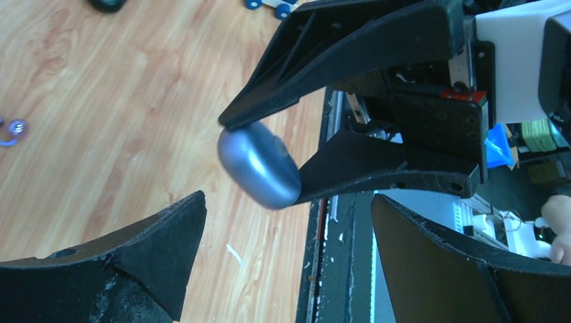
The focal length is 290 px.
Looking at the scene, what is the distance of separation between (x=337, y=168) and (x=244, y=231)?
220 millimetres

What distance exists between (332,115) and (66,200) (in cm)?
42.7

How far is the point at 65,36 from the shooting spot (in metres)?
0.306

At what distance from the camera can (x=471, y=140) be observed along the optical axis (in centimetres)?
14.9

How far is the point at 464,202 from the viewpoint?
2.730 feet

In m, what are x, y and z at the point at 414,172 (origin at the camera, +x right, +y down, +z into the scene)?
(0.072, 0.005, 0.170)

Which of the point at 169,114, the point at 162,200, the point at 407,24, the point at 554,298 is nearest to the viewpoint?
the point at 554,298

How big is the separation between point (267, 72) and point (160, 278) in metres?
0.121

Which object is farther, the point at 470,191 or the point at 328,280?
the point at 328,280

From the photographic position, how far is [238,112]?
0.514 feet

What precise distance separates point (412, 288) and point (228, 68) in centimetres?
40.1

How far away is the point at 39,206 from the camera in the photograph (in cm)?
25.7

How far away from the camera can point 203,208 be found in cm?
14.7

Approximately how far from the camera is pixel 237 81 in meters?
0.436

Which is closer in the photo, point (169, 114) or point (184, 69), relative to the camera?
point (169, 114)

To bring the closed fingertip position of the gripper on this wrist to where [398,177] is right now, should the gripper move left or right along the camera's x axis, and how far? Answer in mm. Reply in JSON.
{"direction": "right", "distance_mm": 66}

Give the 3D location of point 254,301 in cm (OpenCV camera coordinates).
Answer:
(-4.5, 17.1, 36.2)

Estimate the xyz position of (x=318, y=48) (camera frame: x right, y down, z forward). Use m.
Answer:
(0.015, -0.063, 0.158)

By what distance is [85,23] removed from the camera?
322mm

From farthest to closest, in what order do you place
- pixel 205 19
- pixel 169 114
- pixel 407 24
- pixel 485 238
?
pixel 485 238 > pixel 205 19 > pixel 169 114 > pixel 407 24

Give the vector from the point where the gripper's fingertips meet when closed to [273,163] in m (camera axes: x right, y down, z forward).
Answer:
(-0.008, -0.018, 0.017)

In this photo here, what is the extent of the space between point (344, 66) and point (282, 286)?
33.7 cm

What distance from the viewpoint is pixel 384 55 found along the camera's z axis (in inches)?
4.81

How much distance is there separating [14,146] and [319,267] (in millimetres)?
389

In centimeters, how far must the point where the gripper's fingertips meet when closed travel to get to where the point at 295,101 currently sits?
4.9

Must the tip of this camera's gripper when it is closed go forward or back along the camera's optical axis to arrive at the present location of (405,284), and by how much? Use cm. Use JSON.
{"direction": "back", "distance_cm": 4.4}
